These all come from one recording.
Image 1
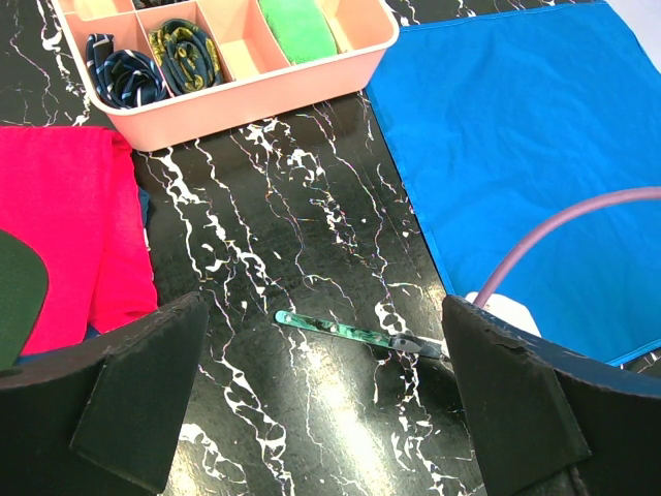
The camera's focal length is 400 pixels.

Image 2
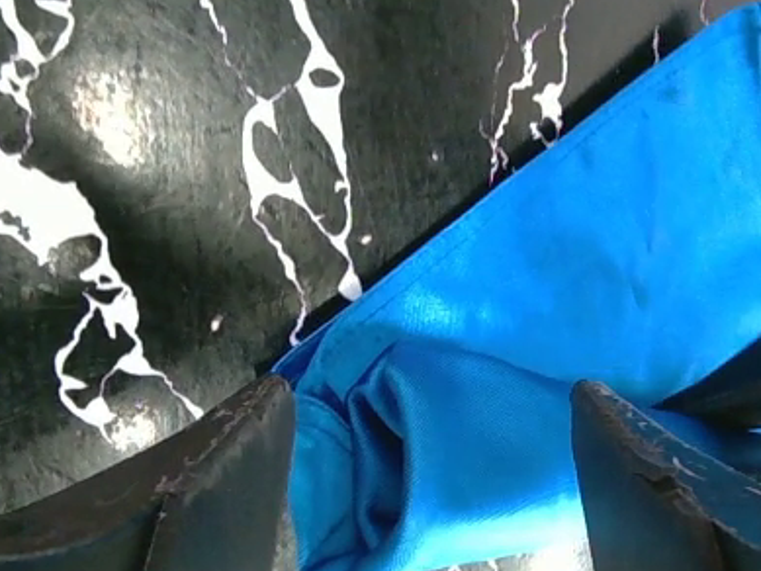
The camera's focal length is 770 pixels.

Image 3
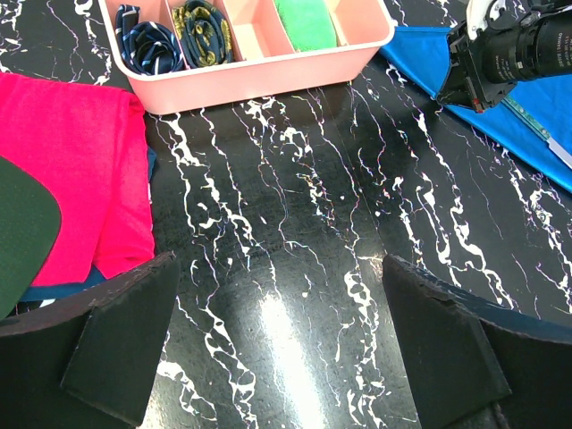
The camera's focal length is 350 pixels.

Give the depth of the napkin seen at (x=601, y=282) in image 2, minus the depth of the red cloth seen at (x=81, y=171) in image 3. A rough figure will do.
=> -11 centimeters
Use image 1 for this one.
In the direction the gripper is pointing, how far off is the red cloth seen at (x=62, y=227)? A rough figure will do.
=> 16 centimeters
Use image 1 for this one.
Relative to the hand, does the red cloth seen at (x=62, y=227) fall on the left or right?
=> Left
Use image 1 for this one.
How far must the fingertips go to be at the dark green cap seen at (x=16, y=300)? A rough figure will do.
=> 30 centimeters
